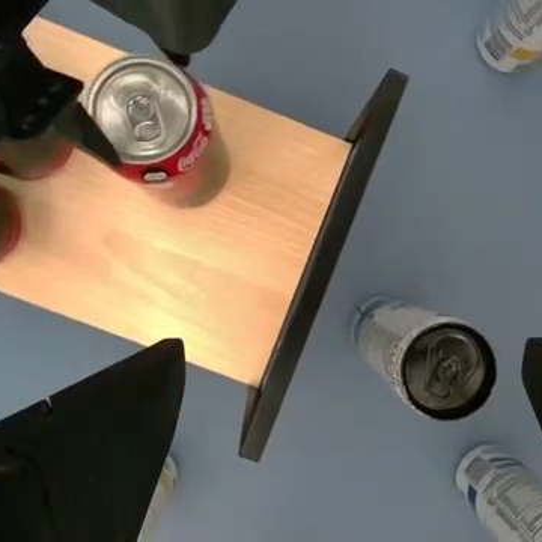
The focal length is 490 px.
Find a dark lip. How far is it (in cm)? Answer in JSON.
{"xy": [313, 258], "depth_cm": 23.9}
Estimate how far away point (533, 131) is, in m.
0.427
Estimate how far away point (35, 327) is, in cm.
39.4
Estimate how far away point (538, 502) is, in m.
0.315
